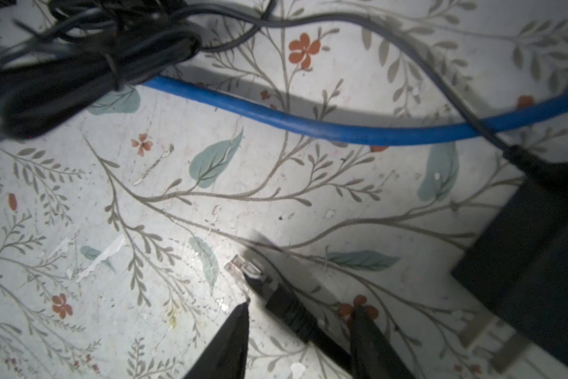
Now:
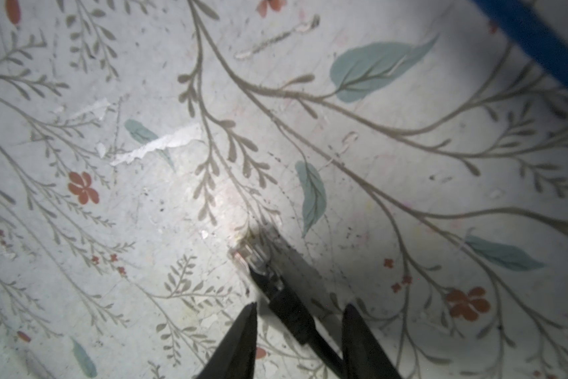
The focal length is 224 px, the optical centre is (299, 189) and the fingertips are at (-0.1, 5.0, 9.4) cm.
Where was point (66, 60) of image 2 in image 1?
[42, 221]
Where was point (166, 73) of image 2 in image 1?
[98, 208]
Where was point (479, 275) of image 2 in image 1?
[354, 284]
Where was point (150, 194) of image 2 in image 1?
[103, 296]
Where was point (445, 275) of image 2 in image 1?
[327, 293]
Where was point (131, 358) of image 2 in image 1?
out of view
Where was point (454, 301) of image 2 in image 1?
[346, 314]
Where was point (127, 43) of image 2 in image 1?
[73, 199]
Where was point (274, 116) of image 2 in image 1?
[165, 212]
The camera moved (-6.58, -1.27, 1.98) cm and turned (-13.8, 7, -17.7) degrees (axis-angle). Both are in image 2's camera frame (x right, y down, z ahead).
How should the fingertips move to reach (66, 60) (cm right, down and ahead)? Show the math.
Match in image 1: (42, 221)
Lens distortion: small
With the camera's turn undone = (42, 221) rotated by (13.8, -7, 17.7) degrees = (-34, 66)
Parallax in x = -34 - 66 = -100 px
Pixels from centre = -34 - 299 = -333 px
Depth = (focal length * move right - pixels from centre * move ahead) / parallax = (224 * (-6.58) - (-333) * 1.98) / (-100) = (-1473.92 - (-659.34)) / (-100) = -814.58 / (-100) = 8.1 cm
Right of the camera: about -8.5 cm
Down from the camera: about -4.4 cm
Offset = (right, down, depth) - fingertips = (-8.5, -4.4, 8.1) - (-0.1, 5.0, 9.4) = (-8.4, -9.4, -1.3) cm
Is that point where the fingertips would close? no
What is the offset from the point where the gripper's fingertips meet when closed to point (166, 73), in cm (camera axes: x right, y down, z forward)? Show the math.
Match in image 1: (98, 208)
Lens distortion: small
With the camera's turn undone = (98, 208) rotated by (13.8, -7, 17.7) degrees = (45, 74)
Parallax in x = 45 - 166 = -121 px
Pixels from centre = 45 - 299 = -254 px
Depth = (focal length * move right - pixels from centre * move ahead) / parallax = (224 * (-6.58) - (-254) * 1.98) / (-121) = (-1473.92 - (-502.92)) / (-121) = -971 / (-121) = 8.0 cm
Right of the camera: about -4.7 cm
Down from the camera: about -3.9 cm
Offset = (right, down, depth) - fingertips = (-4.7, -3.9, 8.0) - (-0.1, 5.0, 9.4) = (-4.6, -8.9, -1.4) cm
Is that point where the fingertips would close? no
